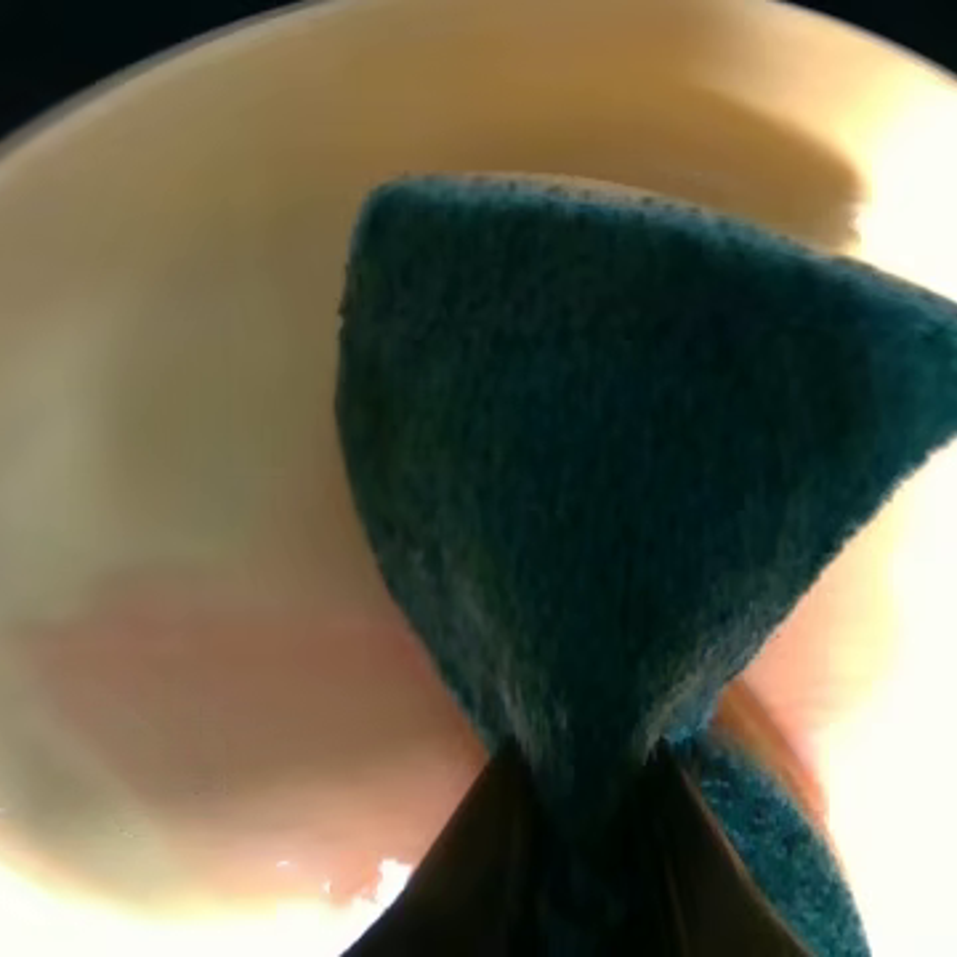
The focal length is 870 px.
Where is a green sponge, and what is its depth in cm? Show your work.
Pixel: (655, 389)
Endpoints: (539, 807), (730, 220)
Apparent size = sqrt((730 - 539)^2 + (807 - 220)^2) = 617 px
True size: about 5.8 cm
Depth = focal length * true size / apparent size = 870 * 5.8 / 617 = 8.2 cm
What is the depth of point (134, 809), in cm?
9.9
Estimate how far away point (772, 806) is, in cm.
10.9
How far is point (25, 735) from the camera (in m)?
0.095
